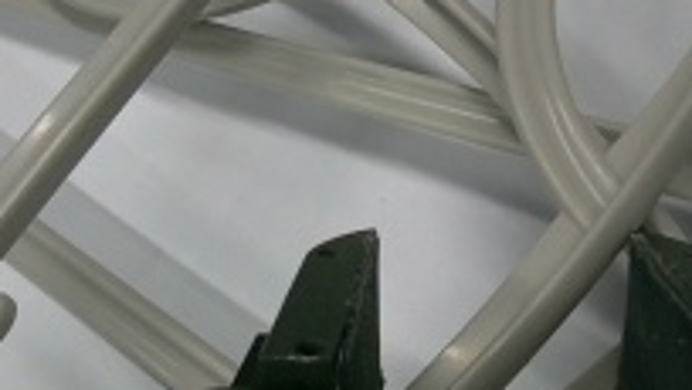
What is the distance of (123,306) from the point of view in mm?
165

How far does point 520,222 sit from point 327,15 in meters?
0.074

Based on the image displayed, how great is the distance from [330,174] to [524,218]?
44 millimetres

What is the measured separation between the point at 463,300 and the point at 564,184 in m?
0.053

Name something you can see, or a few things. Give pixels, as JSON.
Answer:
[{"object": "hanger bar", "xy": [537, 300]}]

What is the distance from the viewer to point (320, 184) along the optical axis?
163mm

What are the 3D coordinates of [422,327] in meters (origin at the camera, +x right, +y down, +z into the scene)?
(0.015, 0.026, 0.141)

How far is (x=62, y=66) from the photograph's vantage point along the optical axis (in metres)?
0.208

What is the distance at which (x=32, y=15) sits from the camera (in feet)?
0.723

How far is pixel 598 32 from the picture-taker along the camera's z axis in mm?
155

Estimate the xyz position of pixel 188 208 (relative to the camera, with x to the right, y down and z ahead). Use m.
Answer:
(-0.035, 0.003, 0.173)

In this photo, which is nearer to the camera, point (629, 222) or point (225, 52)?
point (629, 222)

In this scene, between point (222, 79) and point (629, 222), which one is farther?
point (222, 79)

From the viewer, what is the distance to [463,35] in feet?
0.439

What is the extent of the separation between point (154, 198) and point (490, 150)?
0.079m

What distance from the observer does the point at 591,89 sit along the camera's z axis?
0.492ft

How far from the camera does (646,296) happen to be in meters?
0.084

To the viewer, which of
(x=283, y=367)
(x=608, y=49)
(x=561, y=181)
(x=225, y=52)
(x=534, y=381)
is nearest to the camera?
(x=283, y=367)
